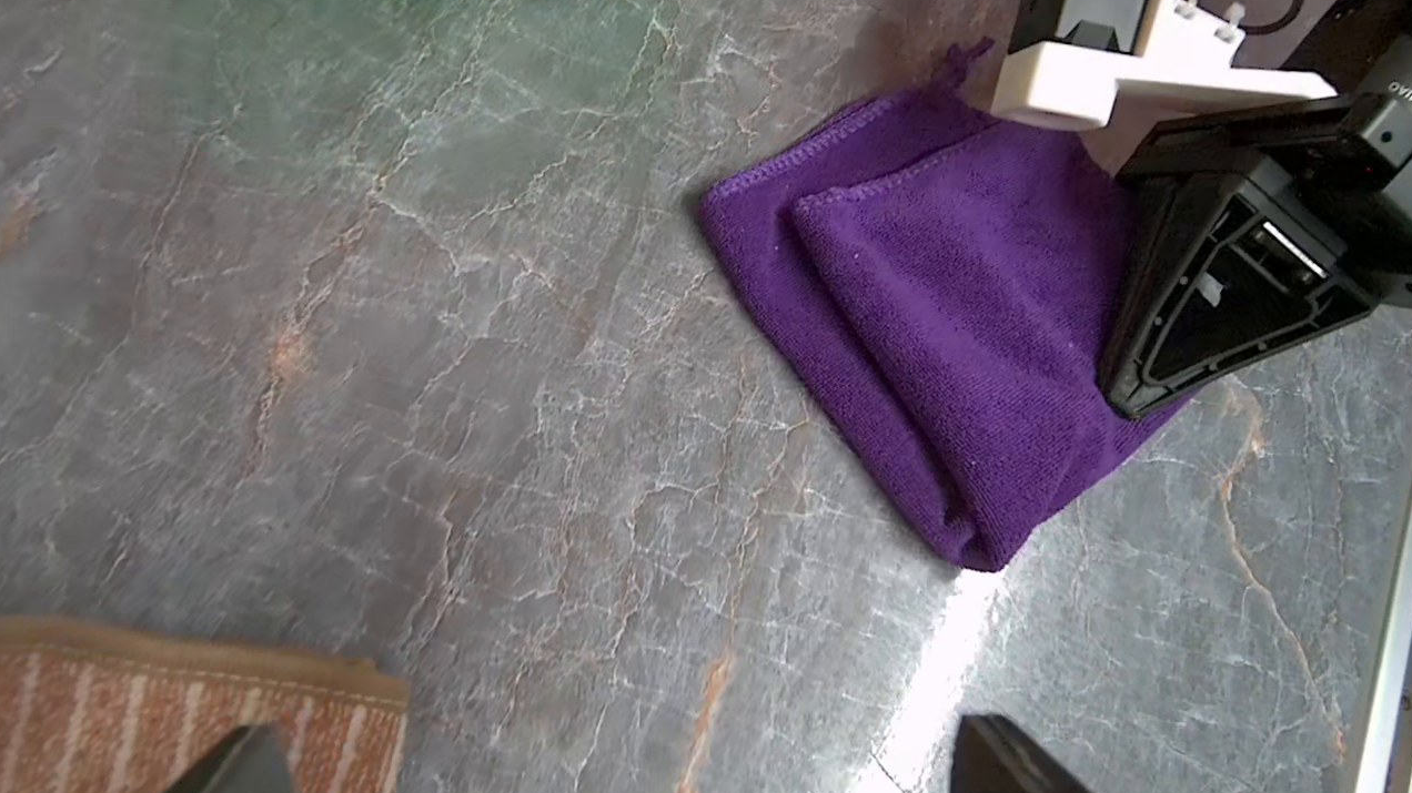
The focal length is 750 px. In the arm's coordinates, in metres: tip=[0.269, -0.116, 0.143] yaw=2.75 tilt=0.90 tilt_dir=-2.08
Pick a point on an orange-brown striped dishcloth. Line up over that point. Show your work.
Orange-brown striped dishcloth: pixel (23, 769)
Going straight down, the gripper lands at: (556, 718)
Error right in the picture ≈ -0.129 m
Error up in the picture ≈ -0.009 m
Picture right, in the arm's axes = (cos(yaw), sin(yaw)) = (cos(2.75), sin(2.75)) = (-0.924, 0.382)
Picture up, in the arm's axes = (-sin(yaw), cos(yaw)) = (-0.382, -0.924)
Move = error right × picture right + error up × picture up = -0.129 × (-0.924, 0.382) + (-0.009) × (-0.382, -0.924) = (0.123, -0.041) m
New position = tip + move = (0.269, -0.116) + (0.123, -0.041) = (0.392, -0.157) m
Length of the move = √(0.123² + (-0.041)²) = 0.130 m
Already lined up (within 0.02 m)? 0.130 ≥ 0.02, so no
